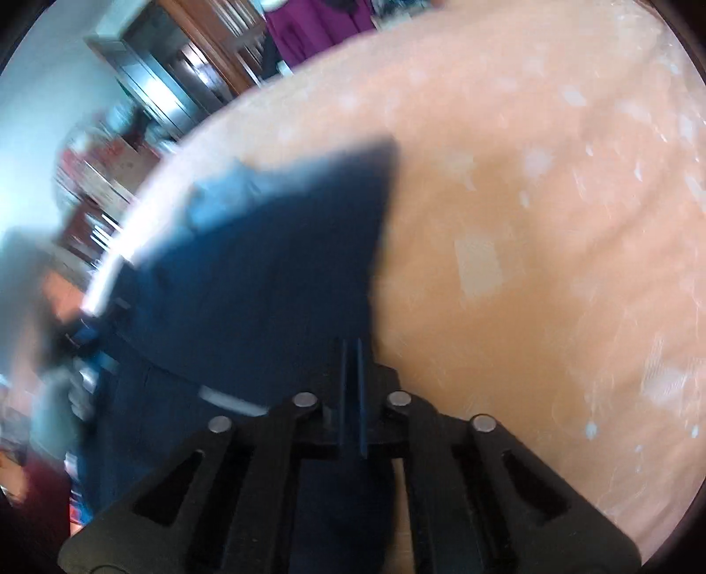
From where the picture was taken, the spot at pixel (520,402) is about 3.6 in away.
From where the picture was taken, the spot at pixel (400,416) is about 2.9 in away.
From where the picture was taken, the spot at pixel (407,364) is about 5.0 in away.
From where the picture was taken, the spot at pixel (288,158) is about 11.9 in away.
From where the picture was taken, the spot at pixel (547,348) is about 3.8 in away.
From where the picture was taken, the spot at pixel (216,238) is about 10.7 in away.
